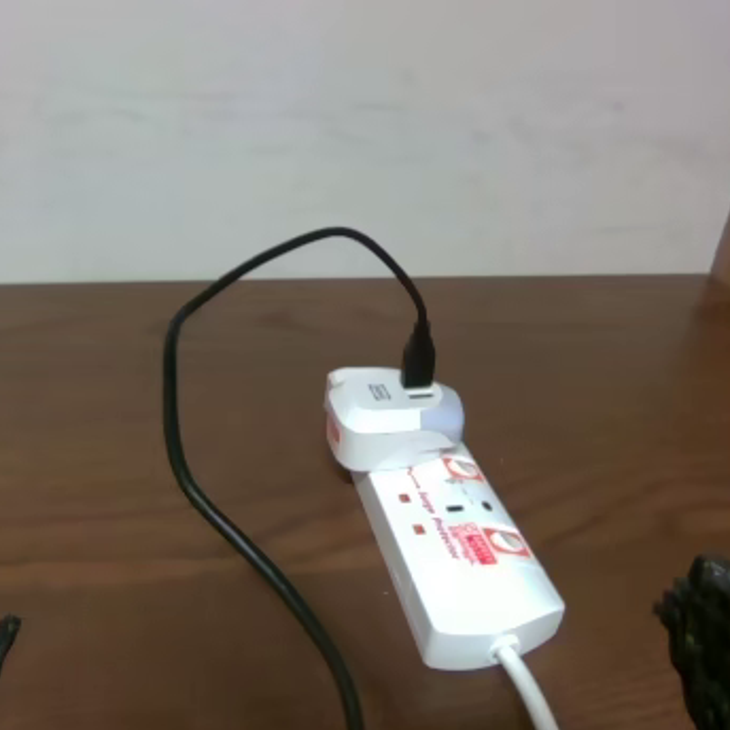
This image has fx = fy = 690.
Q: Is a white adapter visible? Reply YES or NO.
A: YES
